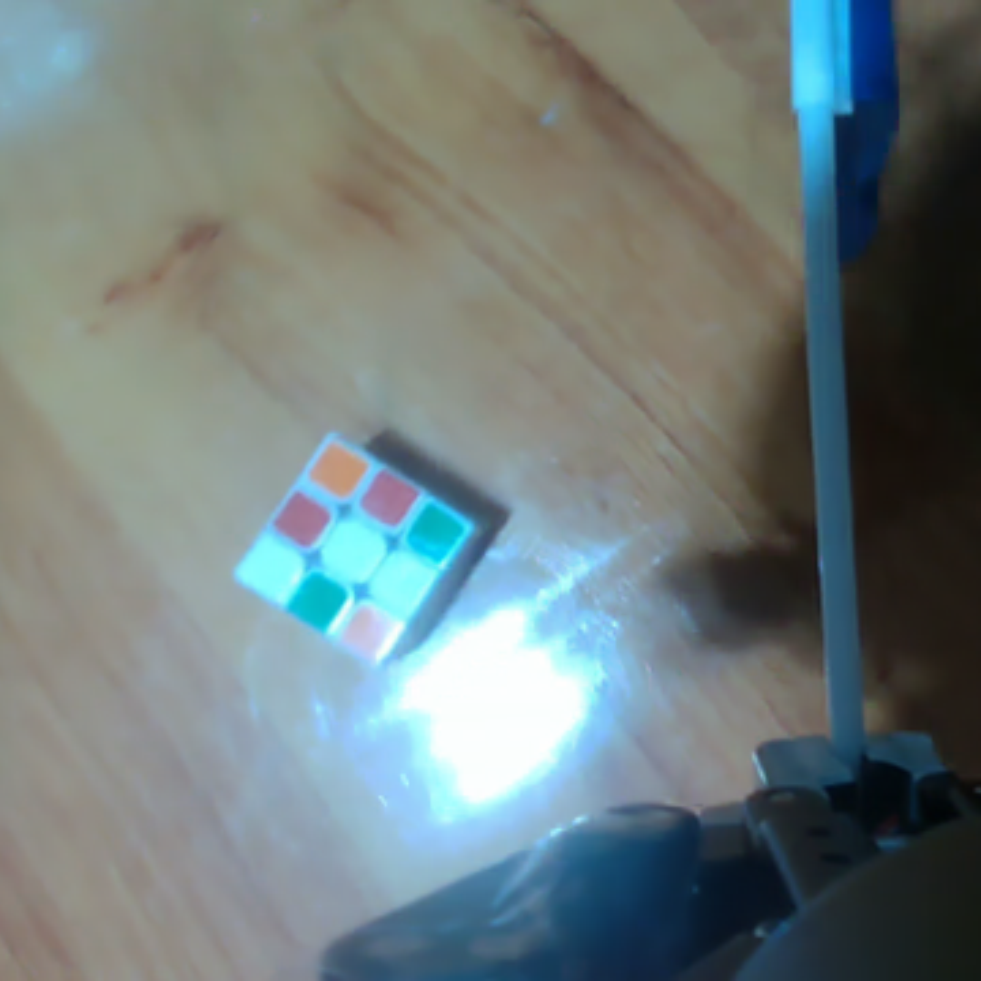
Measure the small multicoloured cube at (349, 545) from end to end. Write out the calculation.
True size ≈ 5.8 cm
Edges: (282, 501), (438, 605)
Size in the image = √((438 − 282)² + (605 − 501)²) = 187 px
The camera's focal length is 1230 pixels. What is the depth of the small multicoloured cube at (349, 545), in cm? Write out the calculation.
Distance from the camera = focal length × true size ÷ size in the image = 1230 × 5.8 ÷ 187 = 38.1 cm
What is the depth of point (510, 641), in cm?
43.9
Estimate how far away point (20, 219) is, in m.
0.447
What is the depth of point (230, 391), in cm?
44.3
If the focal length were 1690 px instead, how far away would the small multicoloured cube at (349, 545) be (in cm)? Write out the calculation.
Distance from the camera = focal length × true size ÷ size in the image = 1690 × 5.8 ÷ 187 = 52.4 cm
